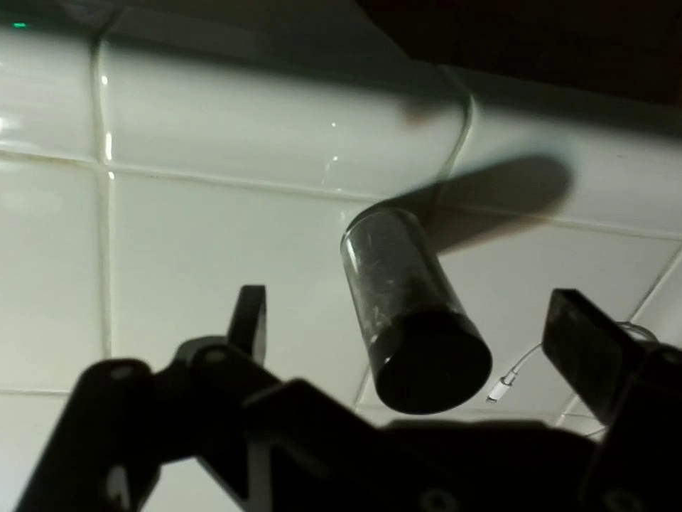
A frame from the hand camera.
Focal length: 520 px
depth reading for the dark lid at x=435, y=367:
19.5 cm
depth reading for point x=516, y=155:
25.3 cm
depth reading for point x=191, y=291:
27.1 cm
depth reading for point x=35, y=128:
20.6 cm
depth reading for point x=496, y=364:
34.2 cm
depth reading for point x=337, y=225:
26.1 cm
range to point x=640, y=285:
31.7 cm
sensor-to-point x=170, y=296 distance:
27.1 cm
